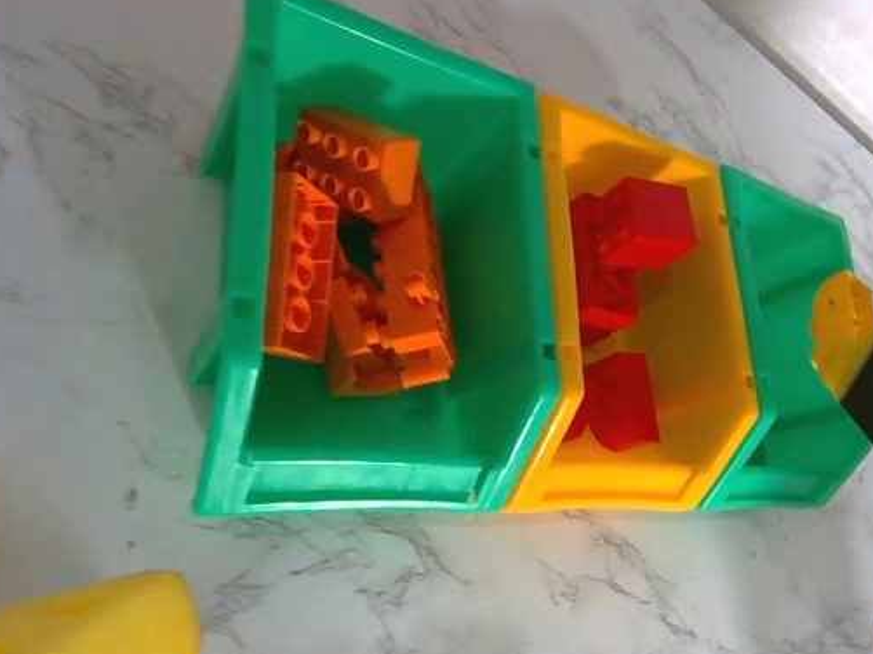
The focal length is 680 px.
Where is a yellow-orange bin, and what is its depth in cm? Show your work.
Position in the image: (691, 331)
Edges: (629, 507), (657, 139)
Size in pixels = √((657 - 629)² + (507 - 139)²) = 369 px
True size ≈ 18.2 cm
Depth = focal length × true size / size in pixels = 680 × 18.2 / 369 = 33.5 cm
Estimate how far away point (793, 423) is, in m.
0.44
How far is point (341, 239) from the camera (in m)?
0.30
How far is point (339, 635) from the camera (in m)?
0.27
